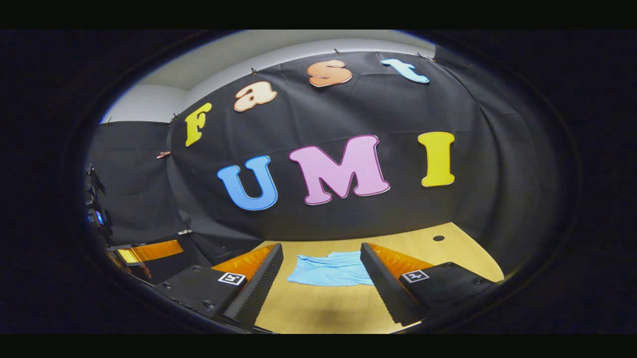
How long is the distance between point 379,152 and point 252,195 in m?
0.623

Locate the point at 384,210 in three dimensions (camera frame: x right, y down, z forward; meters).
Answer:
(0.301, 0.101, 0.638)

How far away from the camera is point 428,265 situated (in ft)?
0.238

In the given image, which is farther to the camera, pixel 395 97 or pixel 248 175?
pixel 248 175

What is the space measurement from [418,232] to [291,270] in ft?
2.279

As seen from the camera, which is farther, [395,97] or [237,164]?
[237,164]

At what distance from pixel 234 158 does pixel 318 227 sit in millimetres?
575

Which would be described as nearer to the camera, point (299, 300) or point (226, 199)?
point (299, 300)

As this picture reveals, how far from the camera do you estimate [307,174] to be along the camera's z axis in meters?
0.613

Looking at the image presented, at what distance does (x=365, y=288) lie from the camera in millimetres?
397

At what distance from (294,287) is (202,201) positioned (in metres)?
0.698

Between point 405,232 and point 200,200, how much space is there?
3.869 feet

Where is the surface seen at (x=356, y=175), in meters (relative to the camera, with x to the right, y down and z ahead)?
(0.150, -0.071, 0.583)

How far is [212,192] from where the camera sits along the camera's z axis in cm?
66.9

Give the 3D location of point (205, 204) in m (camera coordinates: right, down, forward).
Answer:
(-0.638, 0.084, 0.658)

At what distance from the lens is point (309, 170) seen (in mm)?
605

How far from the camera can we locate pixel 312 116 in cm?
50.7

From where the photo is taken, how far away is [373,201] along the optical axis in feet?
2.046

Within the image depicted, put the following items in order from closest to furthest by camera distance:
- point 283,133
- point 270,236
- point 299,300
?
point 299,300 → point 283,133 → point 270,236

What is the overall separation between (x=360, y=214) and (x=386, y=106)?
546 millimetres

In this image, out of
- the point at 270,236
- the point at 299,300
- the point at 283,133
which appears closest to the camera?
the point at 299,300

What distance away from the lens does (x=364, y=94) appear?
1.419ft

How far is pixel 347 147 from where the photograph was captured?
540 millimetres
